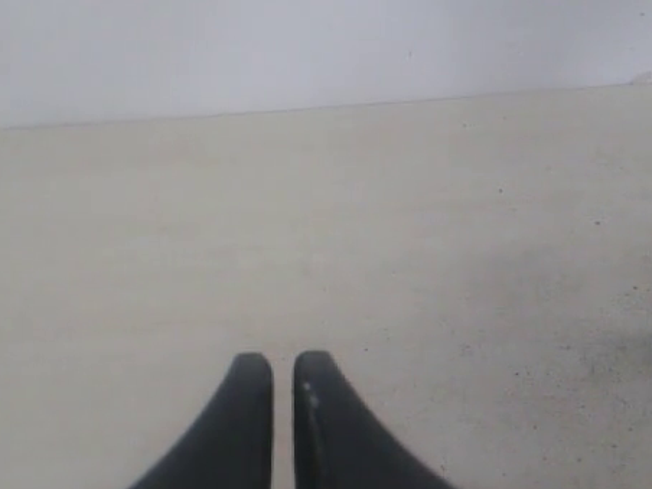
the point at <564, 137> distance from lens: 23.4 inches
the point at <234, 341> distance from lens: 15.3 inches
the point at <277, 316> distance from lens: 15.9 inches
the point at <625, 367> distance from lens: 14.8 inches
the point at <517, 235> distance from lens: 18.7 inches
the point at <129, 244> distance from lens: 18.4 inches
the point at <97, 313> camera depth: 16.0 inches
